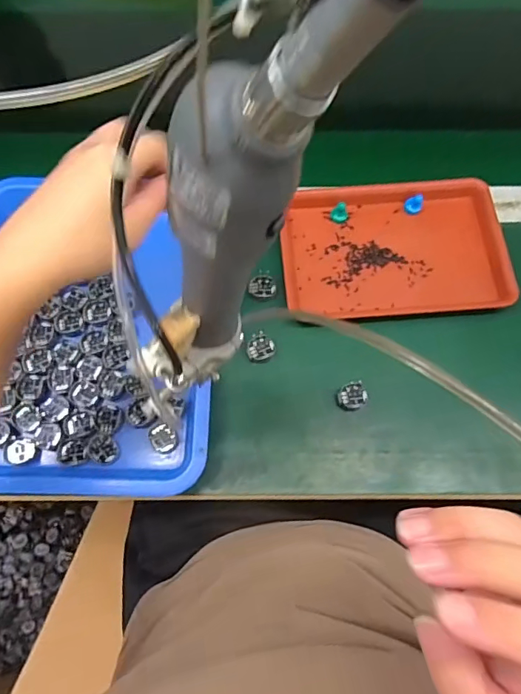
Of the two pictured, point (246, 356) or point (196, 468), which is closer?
point (196, 468)

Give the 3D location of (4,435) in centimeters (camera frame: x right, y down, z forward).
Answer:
(-24.0, 8.3, 43.3)

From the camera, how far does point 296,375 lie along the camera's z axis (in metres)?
0.466

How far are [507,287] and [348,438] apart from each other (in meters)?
0.233

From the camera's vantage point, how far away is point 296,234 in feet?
1.696

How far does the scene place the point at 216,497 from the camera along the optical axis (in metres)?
0.432

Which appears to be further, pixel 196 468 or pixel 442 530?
pixel 196 468

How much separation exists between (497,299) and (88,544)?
796 mm

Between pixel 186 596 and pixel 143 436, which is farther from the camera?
pixel 143 436

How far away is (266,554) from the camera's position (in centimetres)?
40.9

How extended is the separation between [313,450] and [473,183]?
0.343 m

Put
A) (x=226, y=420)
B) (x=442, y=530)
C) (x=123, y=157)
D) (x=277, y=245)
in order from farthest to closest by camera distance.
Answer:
(x=277, y=245)
(x=226, y=420)
(x=442, y=530)
(x=123, y=157)

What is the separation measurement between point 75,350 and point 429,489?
0.367 meters

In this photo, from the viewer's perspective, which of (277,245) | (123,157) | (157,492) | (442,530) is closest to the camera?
(123,157)

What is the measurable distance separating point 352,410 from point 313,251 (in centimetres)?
18.1

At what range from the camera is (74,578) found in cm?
84.1

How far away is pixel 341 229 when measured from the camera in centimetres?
52.1

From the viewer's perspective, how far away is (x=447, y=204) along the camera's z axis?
1.711 feet

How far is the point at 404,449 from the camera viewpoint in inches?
17.41

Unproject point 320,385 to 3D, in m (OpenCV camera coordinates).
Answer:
(0.060, 0.039, 0.460)

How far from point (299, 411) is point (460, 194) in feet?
1.006

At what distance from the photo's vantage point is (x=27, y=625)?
0.981 metres

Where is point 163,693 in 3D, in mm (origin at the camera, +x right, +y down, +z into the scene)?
(-52, 185, 247)
